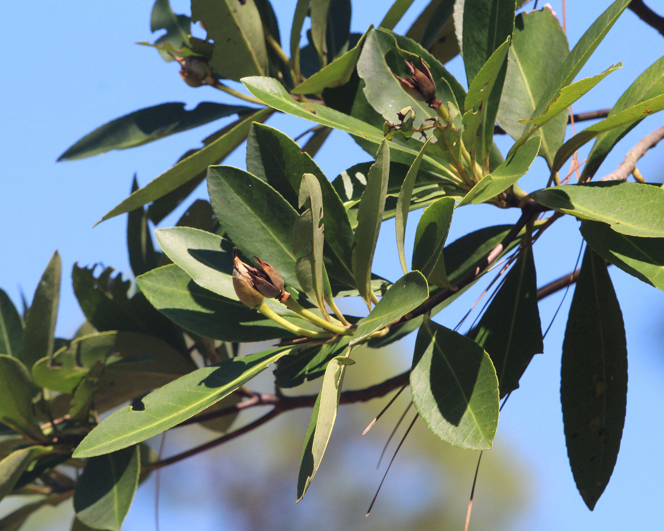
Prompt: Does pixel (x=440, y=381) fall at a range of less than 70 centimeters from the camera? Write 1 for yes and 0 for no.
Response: 1

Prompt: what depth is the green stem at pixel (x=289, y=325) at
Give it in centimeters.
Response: approx. 33.7 centimeters

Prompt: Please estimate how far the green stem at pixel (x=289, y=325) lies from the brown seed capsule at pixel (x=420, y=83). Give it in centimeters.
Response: approx. 10.9 centimeters

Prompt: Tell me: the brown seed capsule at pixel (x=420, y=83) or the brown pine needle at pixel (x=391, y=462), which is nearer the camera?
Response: the brown seed capsule

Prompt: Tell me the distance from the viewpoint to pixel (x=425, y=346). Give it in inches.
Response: approx. 13.4 inches

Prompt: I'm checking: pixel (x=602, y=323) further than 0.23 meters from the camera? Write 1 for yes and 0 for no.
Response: 1

